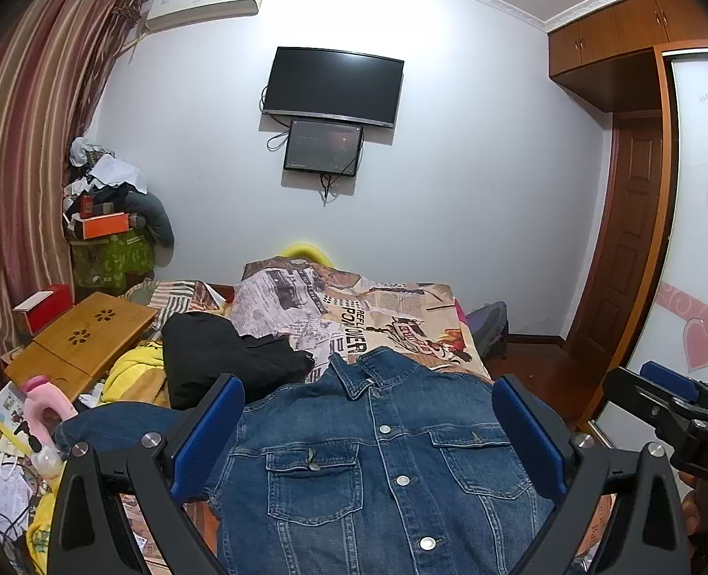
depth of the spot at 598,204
1.68 meters
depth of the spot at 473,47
1.32 meters
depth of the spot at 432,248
1.76 meters
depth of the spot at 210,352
0.52 meters
